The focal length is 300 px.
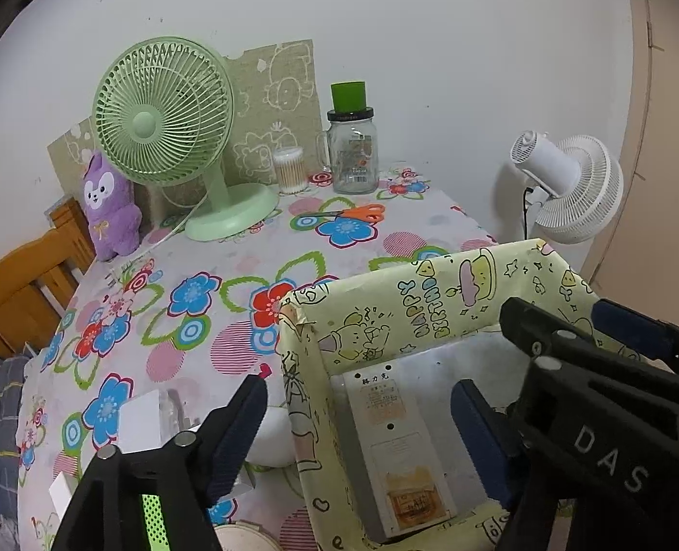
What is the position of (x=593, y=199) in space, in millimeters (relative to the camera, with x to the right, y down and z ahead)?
(512, -173, 429)

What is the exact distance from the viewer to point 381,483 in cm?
14.0

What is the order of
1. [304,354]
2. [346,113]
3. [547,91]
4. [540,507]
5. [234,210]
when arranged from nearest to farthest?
[540,507], [304,354], [346,113], [234,210], [547,91]

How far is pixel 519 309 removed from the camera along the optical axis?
0.11m

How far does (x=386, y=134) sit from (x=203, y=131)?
389 millimetres

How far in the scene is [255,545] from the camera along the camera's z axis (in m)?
0.13

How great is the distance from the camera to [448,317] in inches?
8.01

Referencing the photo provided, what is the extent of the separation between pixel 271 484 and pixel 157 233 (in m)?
0.50

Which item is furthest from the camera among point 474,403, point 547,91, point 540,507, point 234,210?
point 547,91

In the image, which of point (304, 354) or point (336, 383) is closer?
point (304, 354)

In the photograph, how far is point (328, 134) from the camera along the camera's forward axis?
436 mm

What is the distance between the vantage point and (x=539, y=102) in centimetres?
54.8

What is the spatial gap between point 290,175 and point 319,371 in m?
0.41

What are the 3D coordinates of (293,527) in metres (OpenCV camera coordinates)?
(-0.034, 0.165, 0.143)

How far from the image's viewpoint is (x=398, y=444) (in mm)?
158

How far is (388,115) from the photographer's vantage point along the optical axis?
0.54 metres

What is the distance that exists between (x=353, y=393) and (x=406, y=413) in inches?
1.51

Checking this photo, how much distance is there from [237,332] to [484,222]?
0.74m

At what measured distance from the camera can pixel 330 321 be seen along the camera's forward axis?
0.591 feet

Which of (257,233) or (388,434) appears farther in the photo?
(257,233)

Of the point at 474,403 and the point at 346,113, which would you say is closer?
the point at 474,403

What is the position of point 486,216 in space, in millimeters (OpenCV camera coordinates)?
(409, -173, 754)

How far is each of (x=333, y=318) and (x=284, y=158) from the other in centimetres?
38.8
